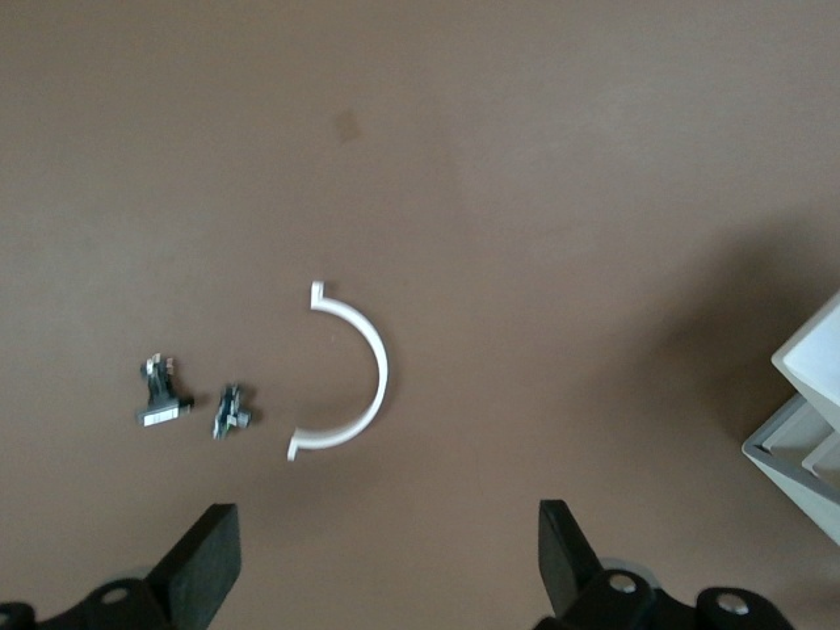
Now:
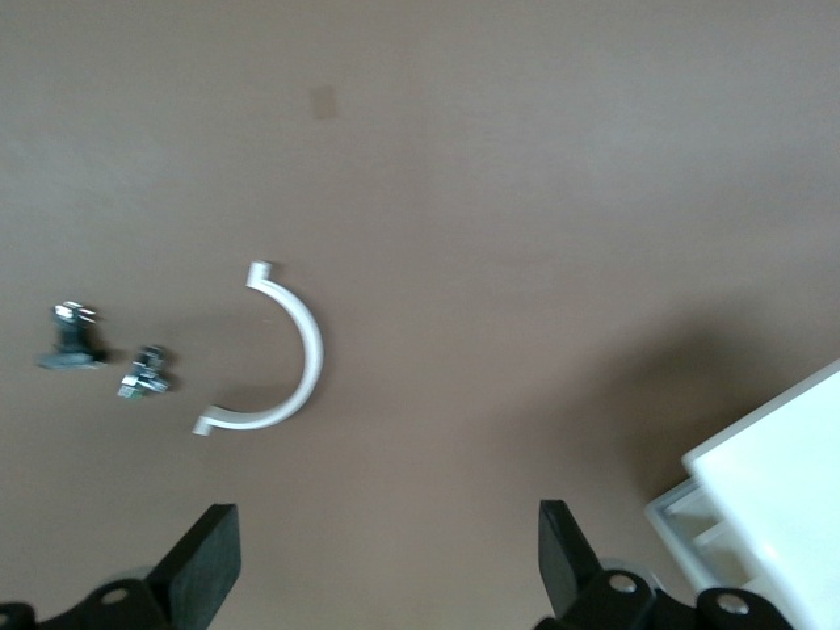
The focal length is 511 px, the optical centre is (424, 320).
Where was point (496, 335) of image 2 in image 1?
[550, 305]
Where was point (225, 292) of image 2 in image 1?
[289, 318]
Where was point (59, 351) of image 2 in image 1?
[151, 404]
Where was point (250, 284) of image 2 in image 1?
[311, 306]
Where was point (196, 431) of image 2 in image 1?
[284, 457]
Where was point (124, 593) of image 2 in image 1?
on the gripper
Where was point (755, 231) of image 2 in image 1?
[780, 150]
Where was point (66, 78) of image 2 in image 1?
[119, 158]
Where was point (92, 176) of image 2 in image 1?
[154, 239]
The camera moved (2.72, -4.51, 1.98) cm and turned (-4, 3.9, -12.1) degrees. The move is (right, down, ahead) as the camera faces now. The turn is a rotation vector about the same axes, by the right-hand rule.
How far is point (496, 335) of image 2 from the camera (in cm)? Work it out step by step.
Same point in image 1: (550, 305)
Lens distortion: small
Without the rotation = (550, 305) rotated by (4, -3.9, 12.1) degrees = (518, 293)
Disparity in y = 293 − 335 = -42 px
Pixels from centre = 293 − 320 = -27 px
Depth = (focal length × move down − pixels from centre × move ahead) / disparity = (511 × (-4.51) − (-27) × 1.98) / (-42) = (-2304.61 − (-53.46)) / (-42) = -2251.15 / (-42) = 53.6 cm
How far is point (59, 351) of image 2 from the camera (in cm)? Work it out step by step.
Same point in image 1: (151, 404)
Lens distortion: small
Without the rotation = (151, 404) rotated by (4, -3.9, 12.1) degrees = (98, 306)
Disparity in y = 306 − 351 = -45 px
Pixels from centre = 306 − 320 = -14 px
Depth = (focal length × move down − pixels from centre × move ahead) / disparity = (511 × (-4.51) − (-14) × 1.98) / (-45) = (-2304.61 − (-27.72)) / (-45) = -2276.89 / (-45) = 50.6 cm
